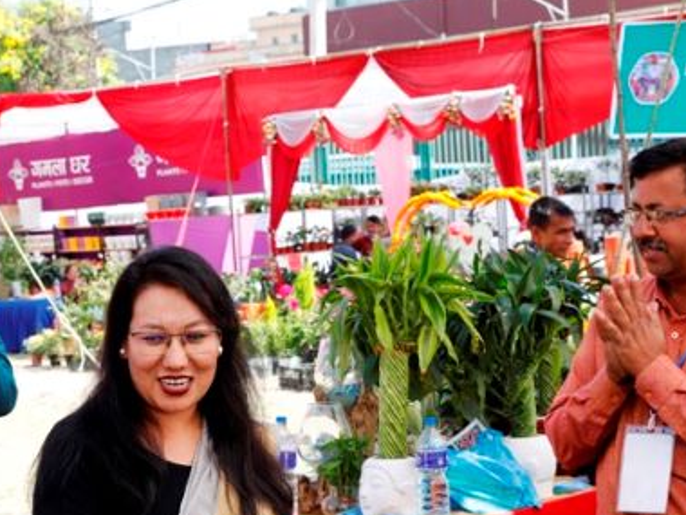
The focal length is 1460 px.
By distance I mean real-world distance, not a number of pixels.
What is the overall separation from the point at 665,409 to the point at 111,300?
1086 millimetres

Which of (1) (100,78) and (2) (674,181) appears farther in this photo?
(1) (100,78)

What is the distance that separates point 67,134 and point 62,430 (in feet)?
47.1

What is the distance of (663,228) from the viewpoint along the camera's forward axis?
3.02 m

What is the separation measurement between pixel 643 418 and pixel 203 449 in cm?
95

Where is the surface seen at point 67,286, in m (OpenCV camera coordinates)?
(-3.63, 0.38, 19.04)

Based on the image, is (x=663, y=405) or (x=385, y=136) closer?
(x=663, y=405)

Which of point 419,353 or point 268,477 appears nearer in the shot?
point 268,477

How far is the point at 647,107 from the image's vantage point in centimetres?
583

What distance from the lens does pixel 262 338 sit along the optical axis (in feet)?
39.9

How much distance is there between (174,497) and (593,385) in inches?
37.5

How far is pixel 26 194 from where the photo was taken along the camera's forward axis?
17508 mm

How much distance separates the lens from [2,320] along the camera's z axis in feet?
59.8

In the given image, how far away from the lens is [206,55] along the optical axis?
62.7 meters

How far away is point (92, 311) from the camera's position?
16.1 meters

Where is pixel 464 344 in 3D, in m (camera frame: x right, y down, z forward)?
(0.37, 0.27, 4.54)

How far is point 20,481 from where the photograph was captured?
987cm

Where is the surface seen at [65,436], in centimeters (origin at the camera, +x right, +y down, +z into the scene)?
(-50, 33, 262)

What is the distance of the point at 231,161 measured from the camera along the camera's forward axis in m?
13.6

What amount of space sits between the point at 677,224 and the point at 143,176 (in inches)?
531

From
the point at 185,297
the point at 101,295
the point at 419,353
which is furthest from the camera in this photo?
the point at 101,295

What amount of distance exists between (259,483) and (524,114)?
9.38m

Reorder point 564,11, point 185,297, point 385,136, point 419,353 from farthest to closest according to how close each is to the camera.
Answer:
point 564,11 → point 385,136 → point 419,353 → point 185,297
